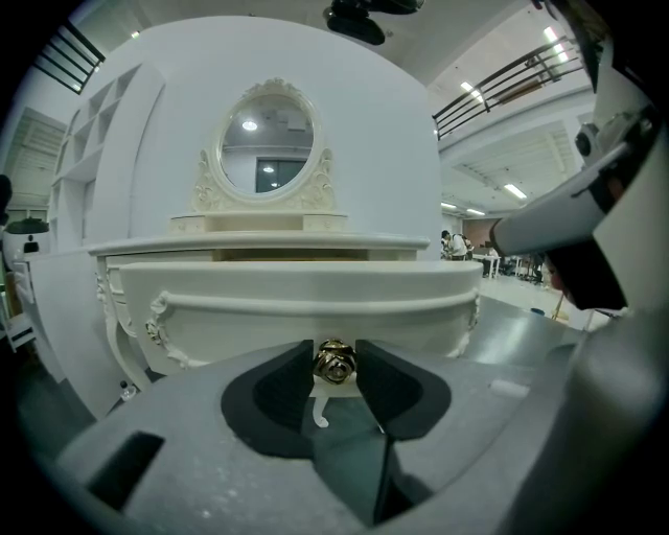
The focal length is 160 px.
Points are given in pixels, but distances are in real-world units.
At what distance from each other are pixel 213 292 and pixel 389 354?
143 millimetres

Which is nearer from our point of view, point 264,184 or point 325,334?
point 325,334

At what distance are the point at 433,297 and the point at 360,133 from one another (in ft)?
3.076

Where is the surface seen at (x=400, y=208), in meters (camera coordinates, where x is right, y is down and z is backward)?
(0.371, -0.317, -0.809)

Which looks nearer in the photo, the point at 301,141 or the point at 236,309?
the point at 236,309

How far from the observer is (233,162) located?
60.8 centimetres

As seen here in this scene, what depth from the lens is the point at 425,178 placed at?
0.826 m

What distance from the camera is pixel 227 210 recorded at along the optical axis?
0.602 m

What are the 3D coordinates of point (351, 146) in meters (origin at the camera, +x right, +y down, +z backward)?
(0.092, -0.615, -0.701)

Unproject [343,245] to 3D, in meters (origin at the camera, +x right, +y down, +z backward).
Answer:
(0.018, -0.040, -0.307)

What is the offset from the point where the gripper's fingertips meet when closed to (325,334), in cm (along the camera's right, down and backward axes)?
(-1.5, 0.2, -1.0)

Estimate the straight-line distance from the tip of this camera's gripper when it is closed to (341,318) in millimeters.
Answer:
16

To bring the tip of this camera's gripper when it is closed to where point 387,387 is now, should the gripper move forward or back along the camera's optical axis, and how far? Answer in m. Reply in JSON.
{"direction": "back", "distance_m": 0.034}

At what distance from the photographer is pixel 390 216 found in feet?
2.628

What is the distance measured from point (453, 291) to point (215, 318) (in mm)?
217

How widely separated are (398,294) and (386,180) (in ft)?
2.752

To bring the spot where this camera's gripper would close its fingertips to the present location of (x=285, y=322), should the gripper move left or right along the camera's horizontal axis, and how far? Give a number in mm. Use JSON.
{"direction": "left", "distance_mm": 46}

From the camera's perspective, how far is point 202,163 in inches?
20.90

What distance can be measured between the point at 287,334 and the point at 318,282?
0.165ft

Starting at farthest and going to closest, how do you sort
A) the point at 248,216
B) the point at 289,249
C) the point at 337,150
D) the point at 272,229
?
the point at 337,150, the point at 272,229, the point at 248,216, the point at 289,249

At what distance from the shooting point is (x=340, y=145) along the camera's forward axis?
0.688m

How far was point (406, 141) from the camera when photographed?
0.762 m

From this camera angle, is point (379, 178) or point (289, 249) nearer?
point (289, 249)

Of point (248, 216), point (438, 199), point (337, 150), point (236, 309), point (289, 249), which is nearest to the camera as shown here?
point (236, 309)

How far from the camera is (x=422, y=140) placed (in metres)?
0.787

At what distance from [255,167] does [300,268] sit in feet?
2.569

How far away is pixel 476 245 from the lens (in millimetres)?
4397
